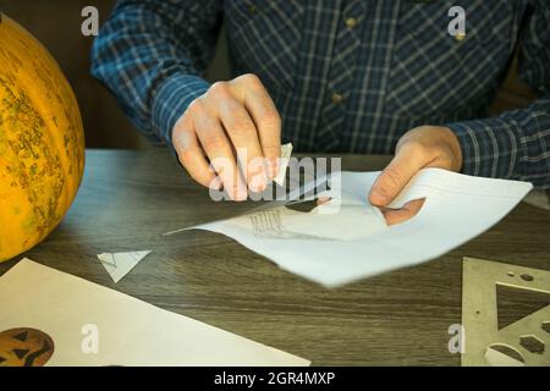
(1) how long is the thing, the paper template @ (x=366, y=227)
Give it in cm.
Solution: about 27.9 cm
